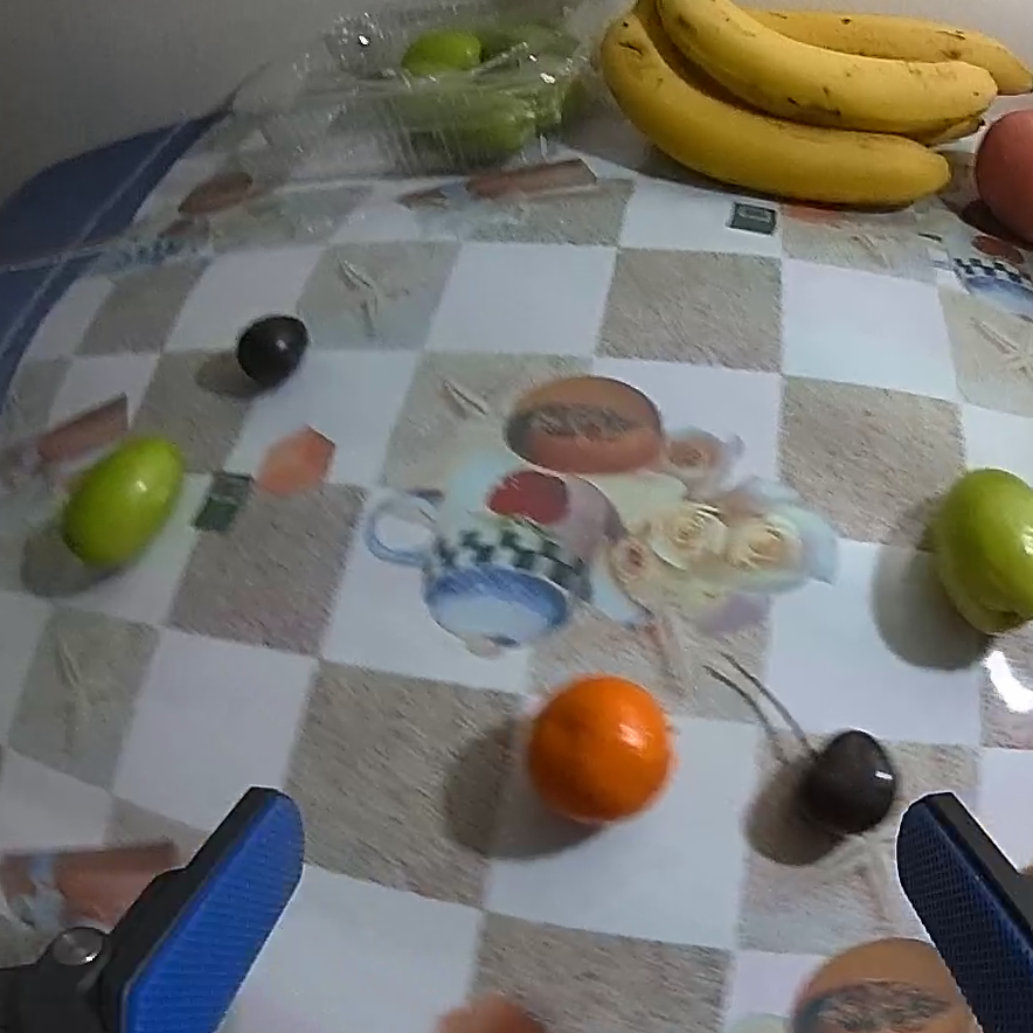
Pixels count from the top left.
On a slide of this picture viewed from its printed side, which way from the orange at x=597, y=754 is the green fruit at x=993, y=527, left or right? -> right
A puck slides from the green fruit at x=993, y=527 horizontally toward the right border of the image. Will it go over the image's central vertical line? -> no
